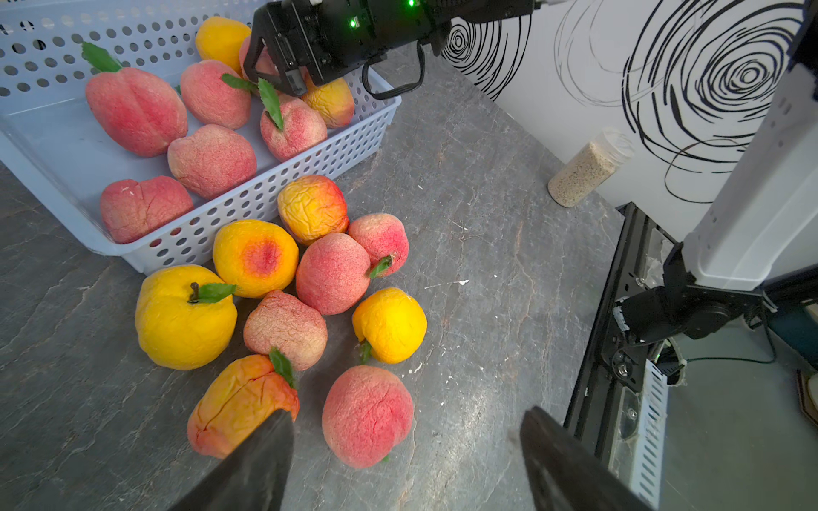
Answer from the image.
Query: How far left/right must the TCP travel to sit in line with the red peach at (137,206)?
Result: 21.9 cm left
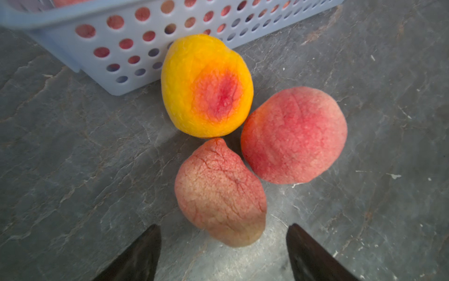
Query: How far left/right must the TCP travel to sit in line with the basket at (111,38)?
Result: 6.4 cm left
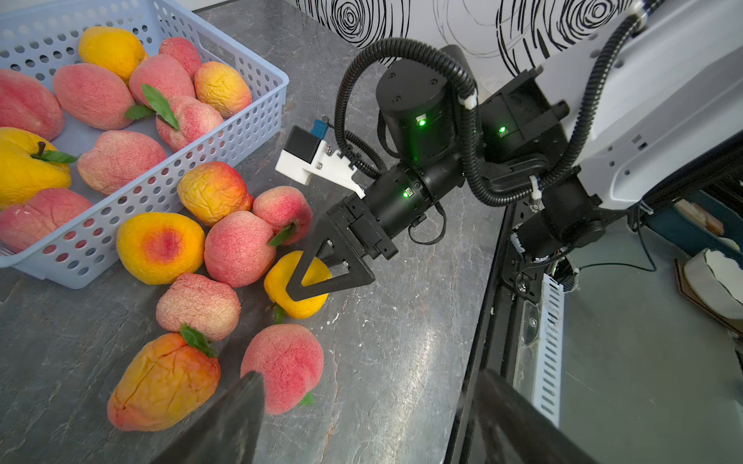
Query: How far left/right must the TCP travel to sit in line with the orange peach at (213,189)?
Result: 16.5 cm left
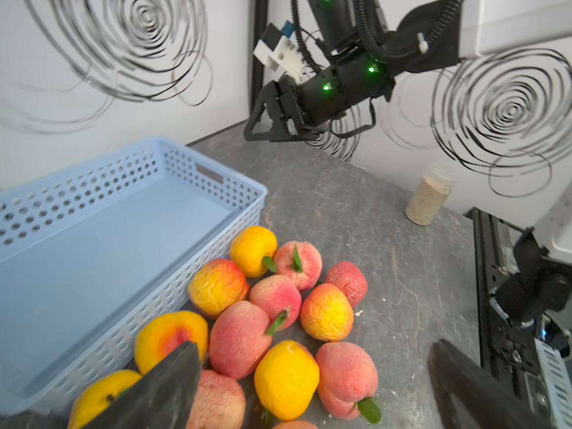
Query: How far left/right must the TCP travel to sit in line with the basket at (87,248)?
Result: 33.5 cm left
